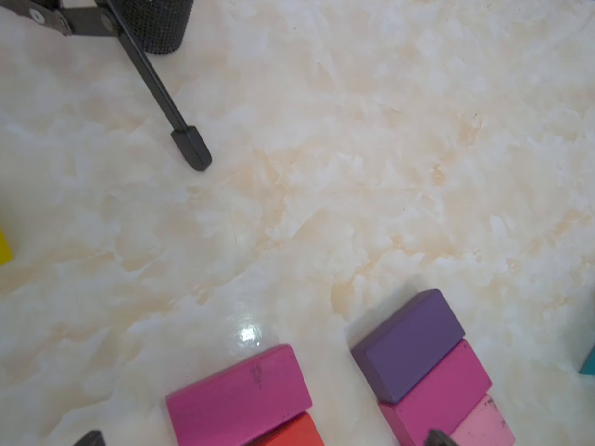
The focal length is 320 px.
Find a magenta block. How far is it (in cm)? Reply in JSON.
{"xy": [237, 403], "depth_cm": 14.1}
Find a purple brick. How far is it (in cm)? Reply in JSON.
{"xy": [404, 348], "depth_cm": 16.8}
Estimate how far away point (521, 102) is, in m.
0.265
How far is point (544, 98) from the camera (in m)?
0.274
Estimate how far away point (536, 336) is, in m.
0.214
